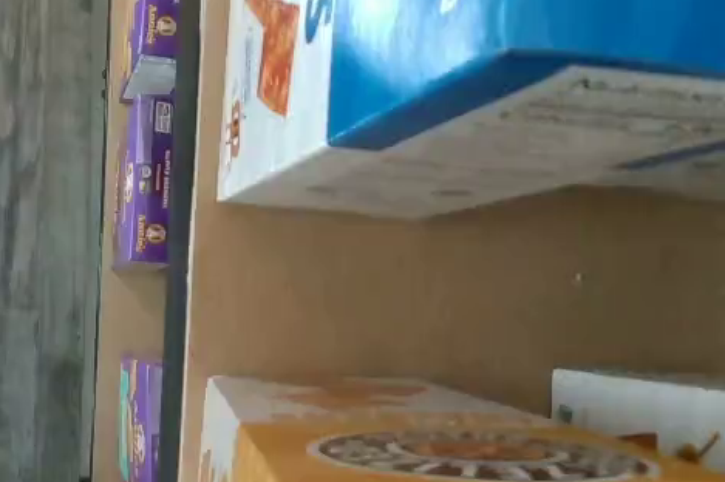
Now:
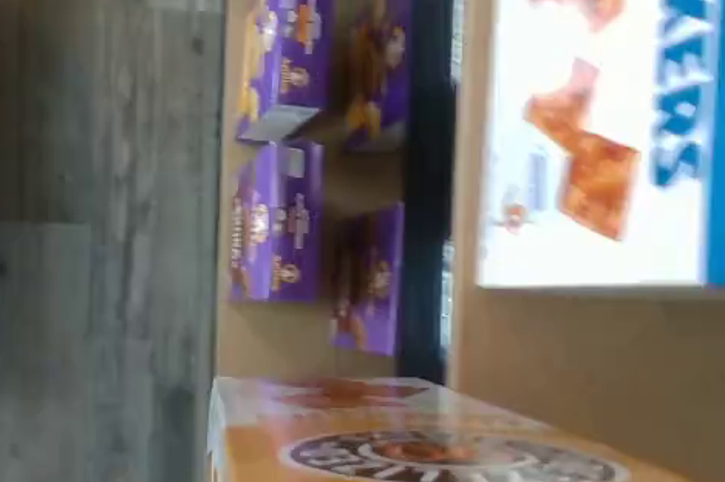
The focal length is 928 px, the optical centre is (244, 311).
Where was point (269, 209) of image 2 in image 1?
[135, 166]
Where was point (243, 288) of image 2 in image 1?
[117, 251]
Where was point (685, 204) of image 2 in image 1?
[321, 55]
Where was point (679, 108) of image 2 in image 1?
out of view
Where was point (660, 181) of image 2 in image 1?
[309, 35]
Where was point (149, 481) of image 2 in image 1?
[32, 458]
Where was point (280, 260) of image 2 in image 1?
[145, 219]
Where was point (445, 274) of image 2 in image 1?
[194, 191]
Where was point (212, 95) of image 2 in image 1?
[102, 55]
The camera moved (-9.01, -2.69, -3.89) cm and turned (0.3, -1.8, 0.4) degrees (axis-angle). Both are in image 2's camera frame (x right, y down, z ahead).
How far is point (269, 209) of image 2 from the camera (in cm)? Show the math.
In image 1: (135, 166)
Lens distortion: small
With the camera's turn undone = (135, 166) rotated by (-0.3, 1.8, -0.4) degrees = (164, 172)
Shift in x = 164 - 269 = -105 px
Pixels from centre = 164 - 244 = -80 px
Depth = (focal length * move right - pixels from centre * move ahead) / shift = (928 * (-9.01) - (-80) * (-3.89)) / (-105) = (-8361.28 - 311.2) / (-105) = -8672.48 / (-105) = 82.6 cm
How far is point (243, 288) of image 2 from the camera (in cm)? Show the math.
In image 1: (117, 251)
Lens distortion: small
With the camera's turn undone = (117, 251) rotated by (-0.3, 1.8, -0.4) degrees = (146, 257)
Shift in x = 146 - 243 = -97 px
Pixels from centre = 146 - 244 = -98 px
Depth = (focal length * move right - pixels from centre * move ahead) / shift = (928 * (-9.01) - (-98) * (-3.89)) / (-97) = (-8361.28 - 381.22) / (-97) = -8742.5 / (-97) = 90.1 cm
